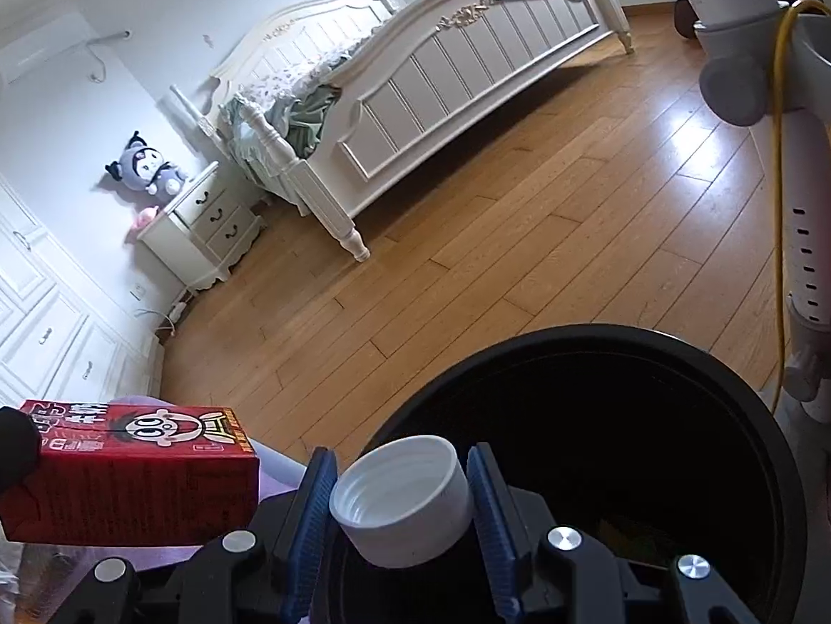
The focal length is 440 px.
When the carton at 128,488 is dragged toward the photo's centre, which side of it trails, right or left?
Left.

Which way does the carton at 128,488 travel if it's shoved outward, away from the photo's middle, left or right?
Left.

